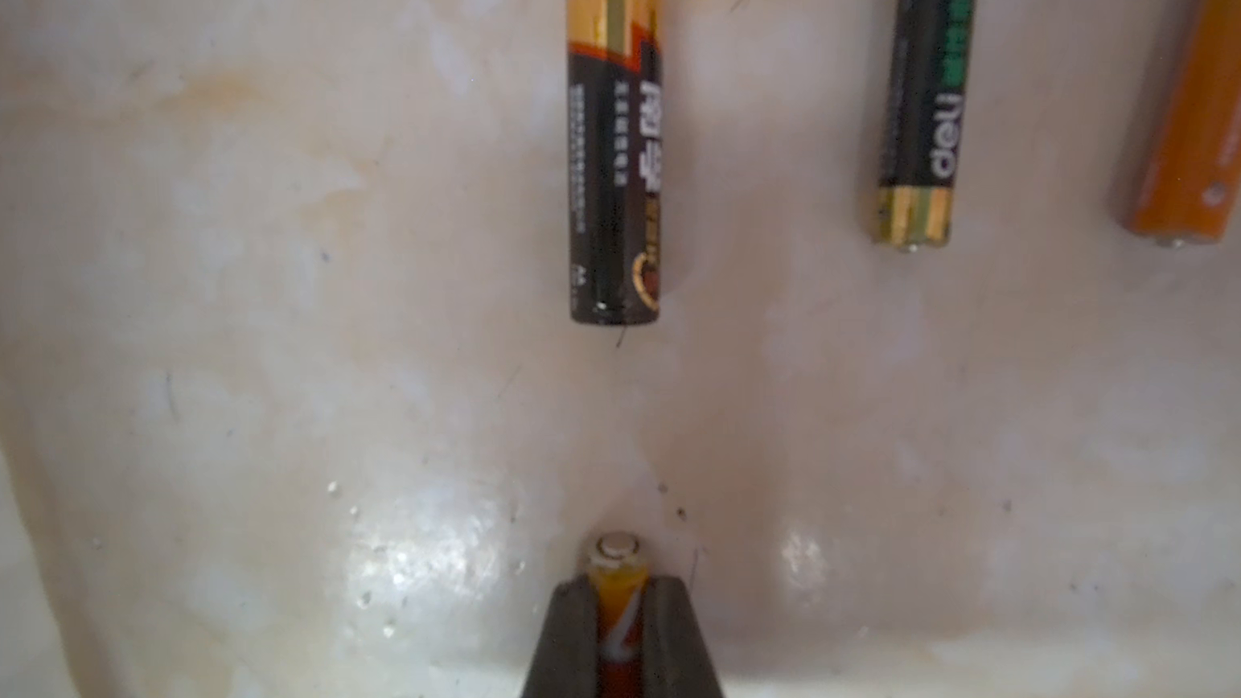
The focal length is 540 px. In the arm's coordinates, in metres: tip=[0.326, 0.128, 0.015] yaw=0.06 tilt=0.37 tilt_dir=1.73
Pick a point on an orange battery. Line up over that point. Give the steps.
Orange battery: at (617, 631)
Spot straight below the gripper: (617, 626)
Gap right in the picture ≈ 0.000 m
Gap up in the picture ≈ 0.004 m
Picture right, in the arm's axes = (cos(yaw), sin(yaw)) = (cos(0.06), sin(0.06)) = (0.998, 0.060)
Picture up, in the arm's axes = (-sin(yaw), cos(yaw)) = (-0.060, 0.998)
Move = gap right * picture right + gap up * picture up = 0.000 * (0.998, 0.060) + 0.004 * (-0.060, 0.998) = (0.000, 0.004) m
Target = tip + move = (0.326, 0.128) + (0.000, 0.004) = (0.326, 0.132) m
Length of the move = sqrt(0.000^2 + 0.004^2) = 0.004 m
Lined up before the move (within 0.02 m)? 0.004 < 0.02, so yes
